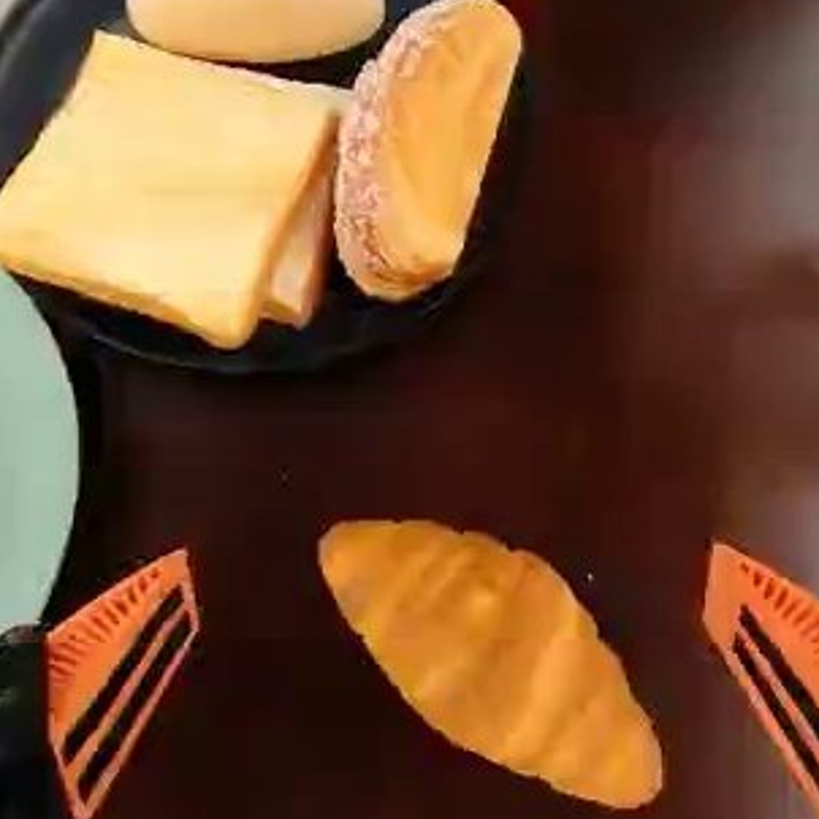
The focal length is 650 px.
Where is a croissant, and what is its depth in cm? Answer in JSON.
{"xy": [473, 627], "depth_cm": 21.4}
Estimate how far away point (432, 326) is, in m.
0.290
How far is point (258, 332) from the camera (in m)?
0.277
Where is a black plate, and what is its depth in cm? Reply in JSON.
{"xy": [28, 69], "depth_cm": 30.2}
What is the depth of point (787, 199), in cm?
31.8
